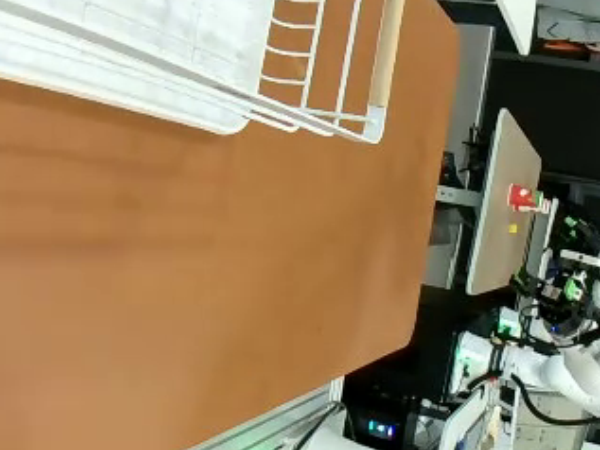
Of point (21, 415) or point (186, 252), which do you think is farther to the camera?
point (186, 252)

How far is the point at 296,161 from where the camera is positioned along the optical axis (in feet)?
2.356

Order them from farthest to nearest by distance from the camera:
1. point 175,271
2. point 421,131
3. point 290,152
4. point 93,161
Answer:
point 421,131, point 290,152, point 175,271, point 93,161

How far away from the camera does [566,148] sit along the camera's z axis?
372.8 cm

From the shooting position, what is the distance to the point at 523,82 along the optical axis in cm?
382.2

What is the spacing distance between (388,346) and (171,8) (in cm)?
78.1

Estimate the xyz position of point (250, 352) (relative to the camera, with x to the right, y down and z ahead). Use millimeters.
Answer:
(-51, 130, 693)

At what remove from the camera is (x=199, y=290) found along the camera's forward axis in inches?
23.27

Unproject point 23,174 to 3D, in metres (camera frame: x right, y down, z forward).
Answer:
(-0.167, -0.032, 0.393)

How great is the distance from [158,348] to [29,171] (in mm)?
209

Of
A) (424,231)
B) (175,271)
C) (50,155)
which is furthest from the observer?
(424,231)

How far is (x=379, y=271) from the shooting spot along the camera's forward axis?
1015 millimetres

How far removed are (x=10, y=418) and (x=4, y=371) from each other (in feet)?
0.110

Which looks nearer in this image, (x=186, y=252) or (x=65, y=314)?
(x=65, y=314)

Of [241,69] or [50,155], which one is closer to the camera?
[50,155]

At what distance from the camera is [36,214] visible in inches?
16.03

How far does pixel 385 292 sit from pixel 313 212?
1.066 ft

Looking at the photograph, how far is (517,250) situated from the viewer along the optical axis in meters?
2.609

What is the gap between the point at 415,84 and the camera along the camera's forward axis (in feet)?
3.359

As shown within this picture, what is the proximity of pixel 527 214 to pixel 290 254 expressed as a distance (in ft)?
6.786

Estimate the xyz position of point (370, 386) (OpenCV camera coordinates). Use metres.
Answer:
(0.217, 0.507, 2.103)

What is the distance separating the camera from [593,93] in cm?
364.2

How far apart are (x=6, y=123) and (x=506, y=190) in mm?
2009
